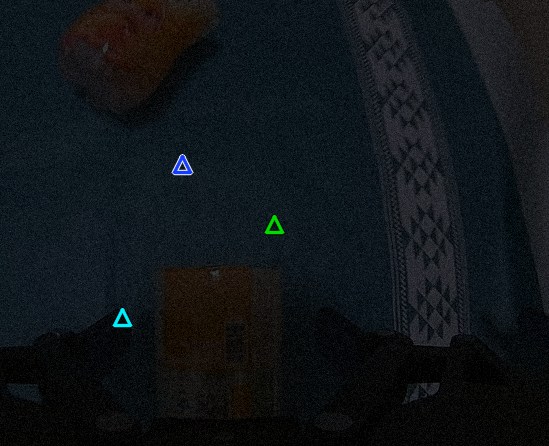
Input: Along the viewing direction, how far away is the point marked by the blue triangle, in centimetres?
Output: I'd say 20.2 centimeters.
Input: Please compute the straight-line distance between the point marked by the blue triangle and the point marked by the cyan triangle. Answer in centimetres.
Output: Just about 10.3 centimeters.
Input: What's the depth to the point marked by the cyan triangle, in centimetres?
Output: The point marked by the cyan triangle sits about 12.6 centimeters away.
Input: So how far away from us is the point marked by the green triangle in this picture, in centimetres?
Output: About 21.0 centimeters.
